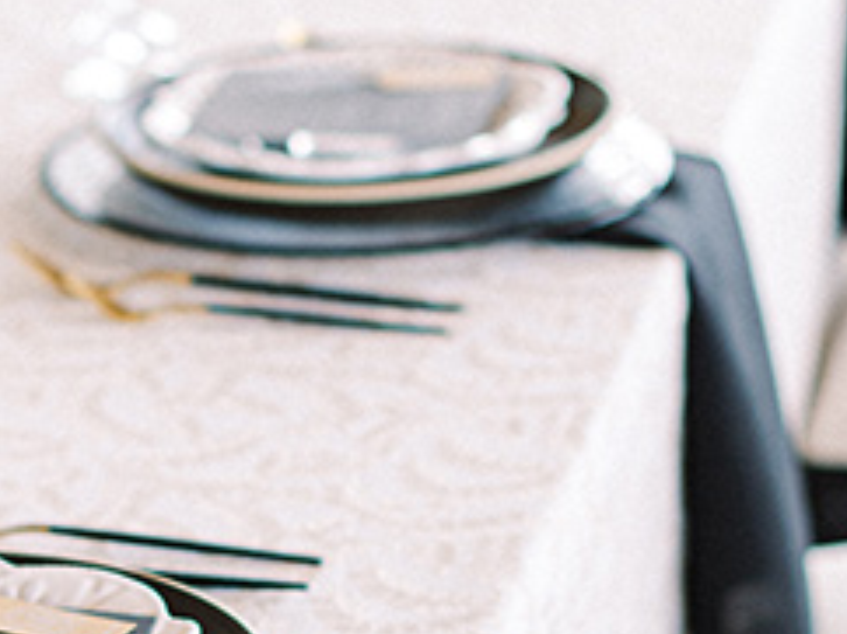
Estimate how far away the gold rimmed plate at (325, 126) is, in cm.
173.5
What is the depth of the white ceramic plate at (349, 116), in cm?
175.3
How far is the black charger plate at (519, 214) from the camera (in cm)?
164.9
